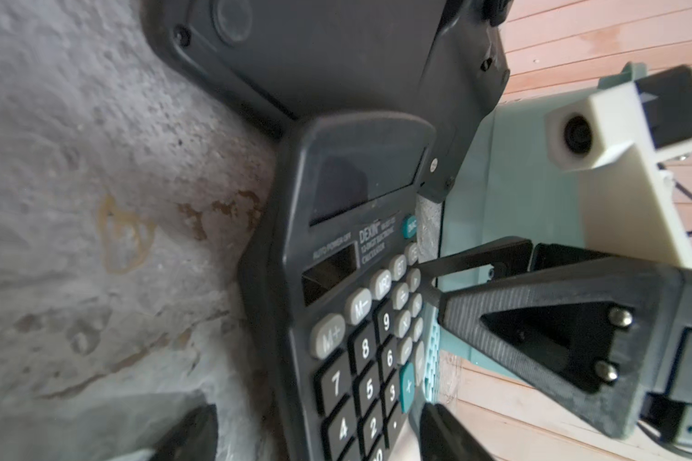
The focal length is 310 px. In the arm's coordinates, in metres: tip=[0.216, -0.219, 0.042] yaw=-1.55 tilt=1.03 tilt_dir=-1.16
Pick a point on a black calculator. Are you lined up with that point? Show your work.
Black calculator: pixel (361, 242)
Going straight down, the gripper lands at: (318, 416)
Error right in the image ≈ 0.021 m
Error up in the image ≈ 0.049 m
Image right, in the arm's axes = (cos(yaw), sin(yaw)) = (cos(-1.55), sin(-1.55)) = (0.021, -1.000)
Image up, in the arm's axes = (-sin(yaw), cos(yaw)) = (1.000, 0.021)
Move = error right × image right + error up × image up = 0.021 × (0.021, -1.000) + 0.049 × (1.000, 0.021) = (0.049, -0.020) m
Goal = tip + move = (0.216, -0.219) + (0.049, -0.020) = (0.265, -0.239) m
Distance to move = √(0.049² + (-0.020)²) = 0.053 m
Lined up (within 0.02 m)? 0.053 ≥ 0.02, so no
